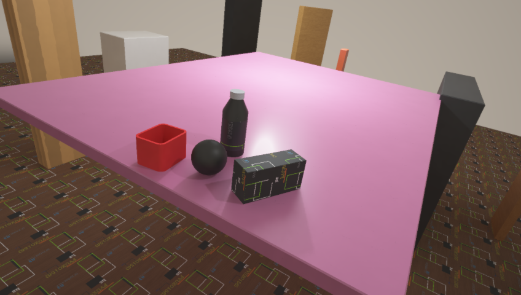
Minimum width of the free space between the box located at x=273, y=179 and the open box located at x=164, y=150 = 13 centimeters
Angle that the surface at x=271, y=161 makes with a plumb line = 90°
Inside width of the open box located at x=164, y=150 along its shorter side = 6 centimeters
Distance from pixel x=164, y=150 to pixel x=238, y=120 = 15 centimeters
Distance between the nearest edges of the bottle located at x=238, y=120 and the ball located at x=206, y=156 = 4 centimeters
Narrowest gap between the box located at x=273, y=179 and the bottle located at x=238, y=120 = 10 centimeters
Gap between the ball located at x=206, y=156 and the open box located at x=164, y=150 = 3 centimeters
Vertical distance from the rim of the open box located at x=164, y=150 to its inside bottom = 5 centimeters
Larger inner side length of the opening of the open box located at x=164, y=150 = 7 centimeters
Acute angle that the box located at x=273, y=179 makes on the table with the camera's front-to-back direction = 54°
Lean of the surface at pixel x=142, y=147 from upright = 0°
